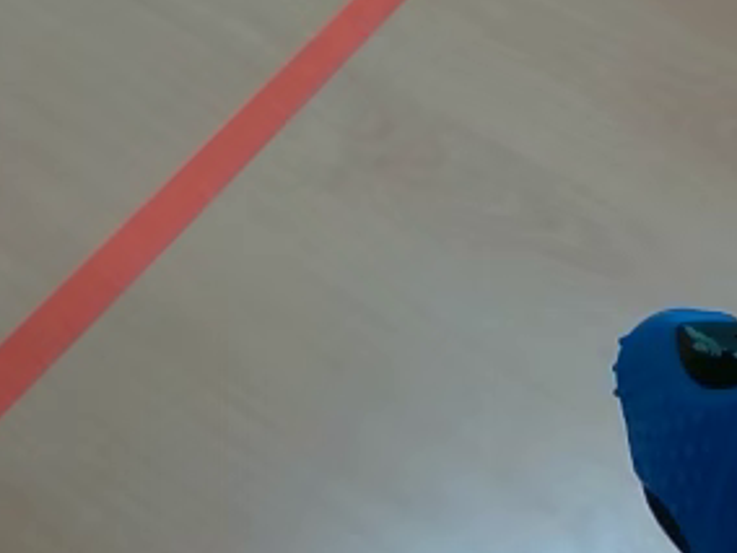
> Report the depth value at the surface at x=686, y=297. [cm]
42.5cm
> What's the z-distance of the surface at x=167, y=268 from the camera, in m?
0.392m
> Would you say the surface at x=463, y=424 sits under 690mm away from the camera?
yes
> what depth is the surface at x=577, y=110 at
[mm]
480mm
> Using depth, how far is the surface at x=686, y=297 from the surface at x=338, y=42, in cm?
19.5cm
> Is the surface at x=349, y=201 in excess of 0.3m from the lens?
yes
